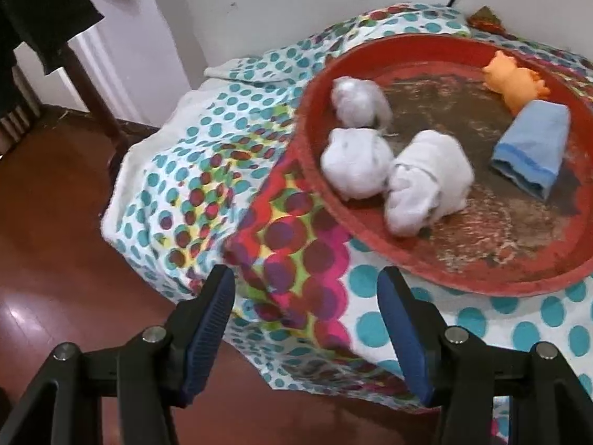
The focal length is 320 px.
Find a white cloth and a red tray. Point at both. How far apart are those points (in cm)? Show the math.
White cloth: at (358, 157), depth ≈ 22.7 cm
Red tray: at (509, 245), depth ≈ 21.1 cm
Difference in the image plane ≈ 13.8 cm
Depth difference = 22.7 − 21.1 = 1.6 cm
Total distance = √(difference in the image plane² + depth difference²) = √(13.8² + 1.6²) = 13.9 cm
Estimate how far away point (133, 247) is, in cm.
42.7
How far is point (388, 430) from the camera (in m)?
0.574
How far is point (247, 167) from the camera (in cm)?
41.4
